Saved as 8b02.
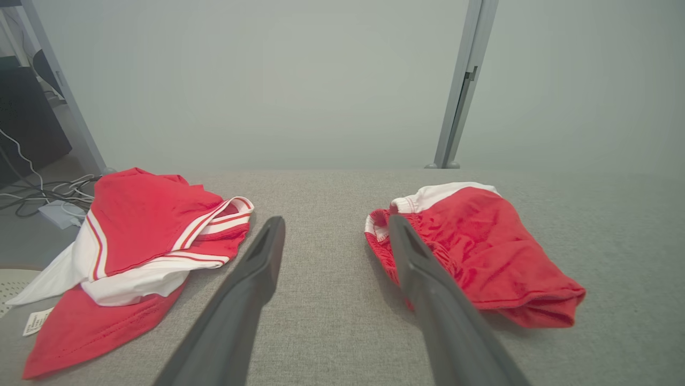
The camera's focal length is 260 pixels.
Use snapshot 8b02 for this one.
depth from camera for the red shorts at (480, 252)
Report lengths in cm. ~22.2 centimeters
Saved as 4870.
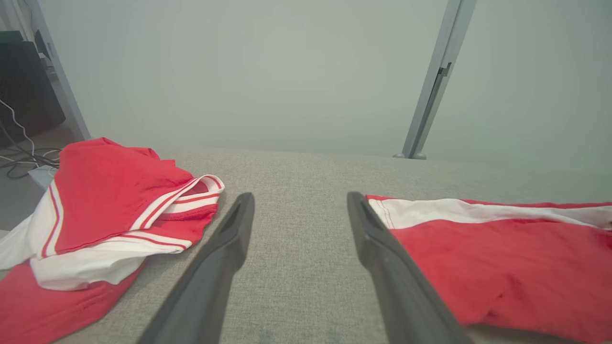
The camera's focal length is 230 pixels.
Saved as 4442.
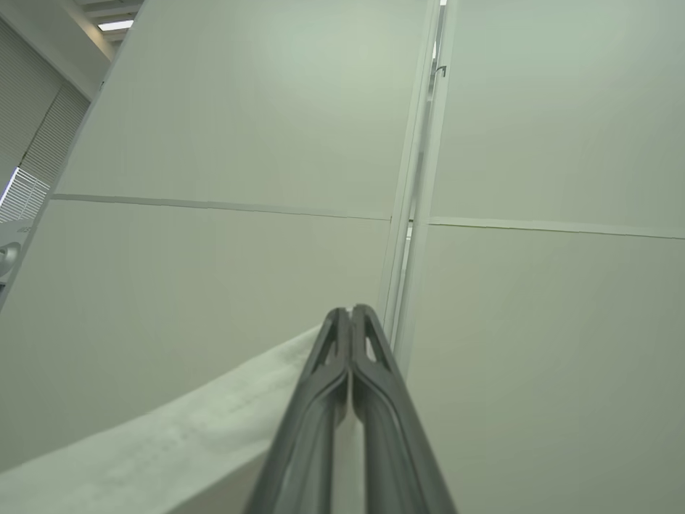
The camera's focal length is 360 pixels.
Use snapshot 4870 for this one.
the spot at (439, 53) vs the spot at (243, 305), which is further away the spot at (439, 53)
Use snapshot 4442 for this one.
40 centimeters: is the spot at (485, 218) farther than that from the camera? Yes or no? yes
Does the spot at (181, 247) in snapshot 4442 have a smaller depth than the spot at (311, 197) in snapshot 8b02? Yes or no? no
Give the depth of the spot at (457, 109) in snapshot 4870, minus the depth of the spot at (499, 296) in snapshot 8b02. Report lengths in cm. 47.7 centimeters
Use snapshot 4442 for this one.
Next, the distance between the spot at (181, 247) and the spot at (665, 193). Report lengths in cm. ~86.4 centimeters
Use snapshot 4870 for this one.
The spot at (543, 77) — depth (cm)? ~60.7 centimeters
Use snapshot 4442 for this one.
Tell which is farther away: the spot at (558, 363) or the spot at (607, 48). the spot at (607, 48)
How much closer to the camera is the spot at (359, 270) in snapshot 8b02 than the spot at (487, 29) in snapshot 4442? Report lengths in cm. 53.2 centimeters
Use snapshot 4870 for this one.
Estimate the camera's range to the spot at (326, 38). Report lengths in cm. ~56.9 centimeters
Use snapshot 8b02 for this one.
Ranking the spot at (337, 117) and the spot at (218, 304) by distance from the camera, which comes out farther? the spot at (337, 117)
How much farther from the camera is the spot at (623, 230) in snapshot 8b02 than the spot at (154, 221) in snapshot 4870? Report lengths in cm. 8.3 centimeters
